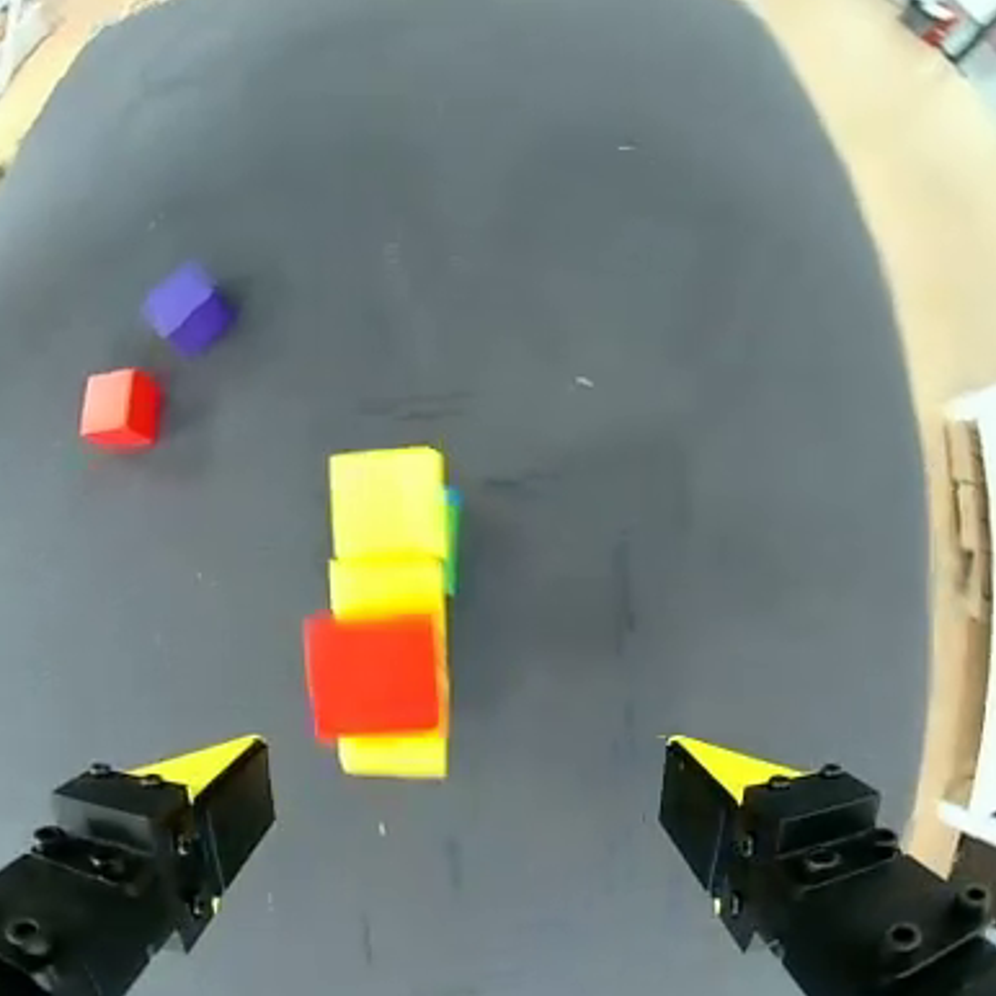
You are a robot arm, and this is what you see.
<question>In a left-to-right scan of the image, is the purple cube near (187, 308) met before or after the midpoint?
a) after
b) before</question>
<answer>b</answer>
<question>Imagine looking back at the camera from the far side of the scene. Would the red cube near (375, 669) be on your right or left compared to the purple cube near (187, 308)?
a) right
b) left</question>
<answer>b</answer>
<question>Sorting by position in the frame with the lowest in the image listed first, which of the yellow cube near (385, 488) or the red cube near (375, 669) comes first?
a) the red cube
b) the yellow cube</question>
<answer>a</answer>
<question>If someone said the red cube near (375, 669) is nearer the camera than the purple cube near (187, 308), would they be wrong or right?
a) right
b) wrong</question>
<answer>a</answer>
